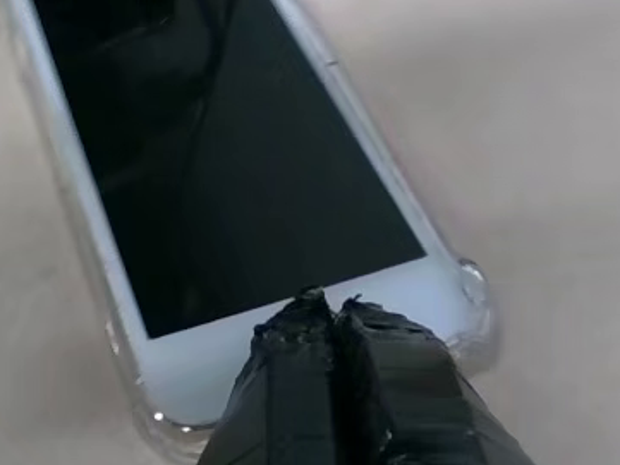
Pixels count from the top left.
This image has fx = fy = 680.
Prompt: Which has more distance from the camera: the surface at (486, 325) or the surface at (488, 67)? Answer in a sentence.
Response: The surface at (488, 67) is farther.

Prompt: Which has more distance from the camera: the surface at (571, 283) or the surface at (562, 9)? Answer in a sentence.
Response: The surface at (562, 9) is farther.

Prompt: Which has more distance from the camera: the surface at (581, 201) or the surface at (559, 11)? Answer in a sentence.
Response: The surface at (559, 11) is farther.

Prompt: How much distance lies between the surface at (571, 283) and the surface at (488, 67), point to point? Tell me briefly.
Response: Looks like 5.6 cm.

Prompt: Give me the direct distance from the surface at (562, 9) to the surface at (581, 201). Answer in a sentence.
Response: My estimate is 5.8 cm.

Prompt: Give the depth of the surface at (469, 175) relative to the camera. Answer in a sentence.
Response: That's 14.2 cm.

